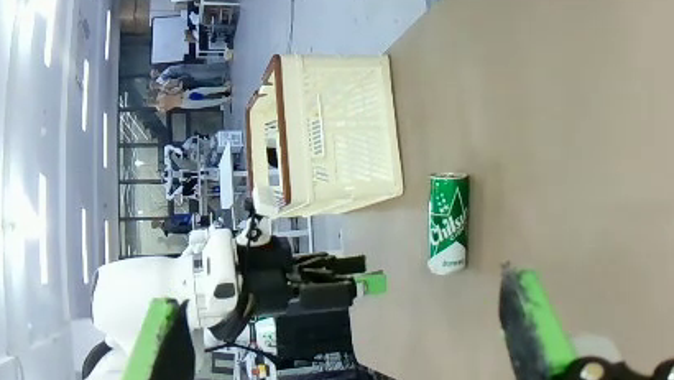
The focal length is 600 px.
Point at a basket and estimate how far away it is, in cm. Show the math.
Location: (336, 137)
Edge pixels: (312, 56), (330, 215)
Size in pixels = sqrt((330 - 312)^2 + (215 - 56)^2) = 160 px
Actual size: about 23.5 cm
Depth = focal length * actual size / size in pixels = 600 * 23.5 / 160 = 88.1 cm
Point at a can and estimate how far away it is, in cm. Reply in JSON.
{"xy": [447, 221], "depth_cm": 71.1}
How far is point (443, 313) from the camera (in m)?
0.825
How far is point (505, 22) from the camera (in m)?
0.634
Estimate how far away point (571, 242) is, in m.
0.541
